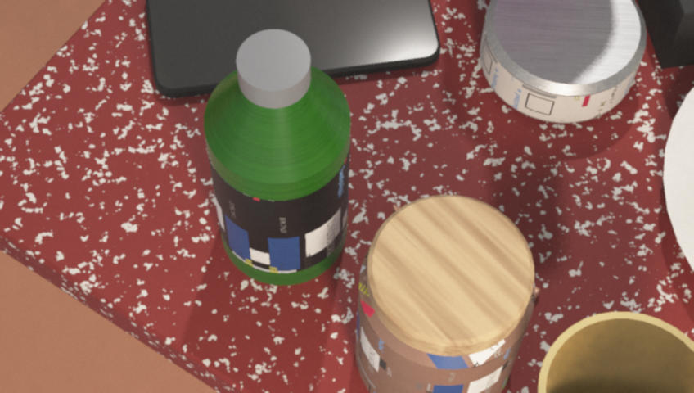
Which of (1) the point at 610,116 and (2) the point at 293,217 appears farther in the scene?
(1) the point at 610,116

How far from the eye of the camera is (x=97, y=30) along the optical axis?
695 millimetres

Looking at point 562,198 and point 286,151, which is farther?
point 562,198

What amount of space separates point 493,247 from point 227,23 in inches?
9.39

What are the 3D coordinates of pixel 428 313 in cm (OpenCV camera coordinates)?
(3.3, 4.7, 50.9)

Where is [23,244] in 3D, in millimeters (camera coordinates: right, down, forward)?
(-163, 24, 633)

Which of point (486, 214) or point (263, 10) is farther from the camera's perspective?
point (263, 10)

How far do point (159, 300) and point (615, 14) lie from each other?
0.280m

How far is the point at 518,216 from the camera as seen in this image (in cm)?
64.5

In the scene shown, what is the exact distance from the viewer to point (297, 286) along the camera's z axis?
0.624 meters

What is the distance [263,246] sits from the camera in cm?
58.7

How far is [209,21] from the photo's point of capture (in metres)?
0.689

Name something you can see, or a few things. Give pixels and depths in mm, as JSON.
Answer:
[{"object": "can", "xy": [562, 55], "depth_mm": 650}, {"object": "jar", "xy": [443, 299], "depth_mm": 512}]

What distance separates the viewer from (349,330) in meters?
0.613

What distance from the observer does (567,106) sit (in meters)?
0.652

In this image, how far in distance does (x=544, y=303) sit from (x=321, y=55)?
0.181 metres

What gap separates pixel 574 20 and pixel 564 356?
0.217 m

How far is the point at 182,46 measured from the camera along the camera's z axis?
68.1 centimetres
